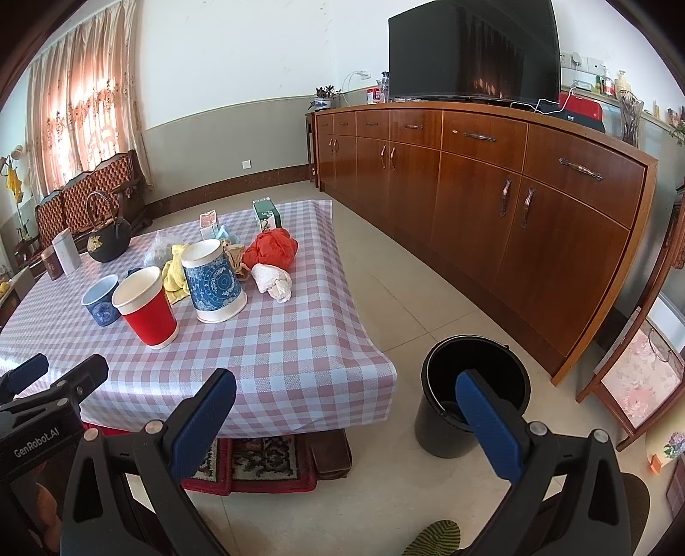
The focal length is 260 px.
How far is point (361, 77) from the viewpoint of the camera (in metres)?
1.736

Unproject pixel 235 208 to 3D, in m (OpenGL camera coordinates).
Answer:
(-0.982, 0.778, -2.121)

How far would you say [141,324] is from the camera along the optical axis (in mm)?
226

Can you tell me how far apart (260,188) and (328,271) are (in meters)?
2.595

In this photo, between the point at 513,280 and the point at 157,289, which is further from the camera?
the point at 513,280

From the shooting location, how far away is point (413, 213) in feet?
3.902

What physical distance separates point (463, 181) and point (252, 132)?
89.32 inches

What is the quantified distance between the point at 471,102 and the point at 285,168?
6.906ft

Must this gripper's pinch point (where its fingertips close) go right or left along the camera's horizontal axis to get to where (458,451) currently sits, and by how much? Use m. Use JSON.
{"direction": "right", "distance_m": 0.257}

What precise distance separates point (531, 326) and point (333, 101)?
8.334ft

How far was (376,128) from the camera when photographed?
1.204m

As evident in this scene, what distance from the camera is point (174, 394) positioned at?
0.727 feet

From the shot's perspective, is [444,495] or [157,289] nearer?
[157,289]

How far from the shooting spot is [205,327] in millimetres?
286

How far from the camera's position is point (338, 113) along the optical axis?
1.533 meters

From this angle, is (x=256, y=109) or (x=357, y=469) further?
(x=256, y=109)

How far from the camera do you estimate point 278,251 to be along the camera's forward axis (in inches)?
13.67

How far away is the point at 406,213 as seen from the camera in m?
1.244

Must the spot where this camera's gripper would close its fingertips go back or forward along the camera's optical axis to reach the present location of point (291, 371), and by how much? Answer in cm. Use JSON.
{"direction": "forward", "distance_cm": 10.7}

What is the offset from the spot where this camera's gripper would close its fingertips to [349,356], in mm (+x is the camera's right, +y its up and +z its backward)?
(4, -25, -130)

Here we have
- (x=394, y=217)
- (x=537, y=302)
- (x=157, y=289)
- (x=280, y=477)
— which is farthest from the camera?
(x=394, y=217)

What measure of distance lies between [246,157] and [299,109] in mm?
745

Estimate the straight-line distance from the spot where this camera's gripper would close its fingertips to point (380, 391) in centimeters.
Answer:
13.9

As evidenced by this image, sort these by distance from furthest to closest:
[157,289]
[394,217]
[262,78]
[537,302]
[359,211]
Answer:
[262,78] → [359,211] → [394,217] → [537,302] → [157,289]

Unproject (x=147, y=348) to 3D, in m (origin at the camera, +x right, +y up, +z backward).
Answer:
(-0.248, -0.068, -0.258)

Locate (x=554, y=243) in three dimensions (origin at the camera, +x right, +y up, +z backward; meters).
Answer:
(0.605, 0.150, -0.570)

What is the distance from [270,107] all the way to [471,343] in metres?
2.719
